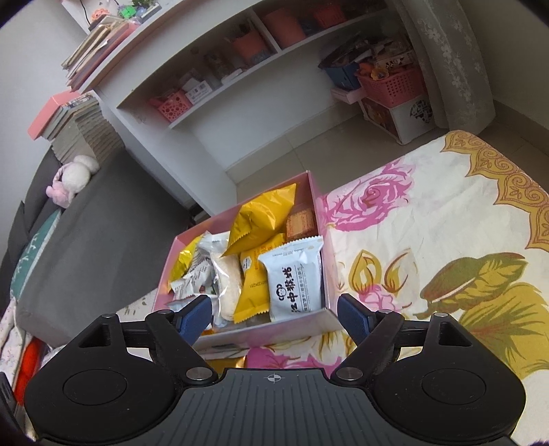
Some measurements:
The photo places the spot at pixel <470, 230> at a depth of 199 millimetres.
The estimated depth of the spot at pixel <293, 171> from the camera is 1049 millimetres.
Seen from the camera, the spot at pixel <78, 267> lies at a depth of 529 millimetres.
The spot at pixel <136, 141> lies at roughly 945 millimetres from the camera.
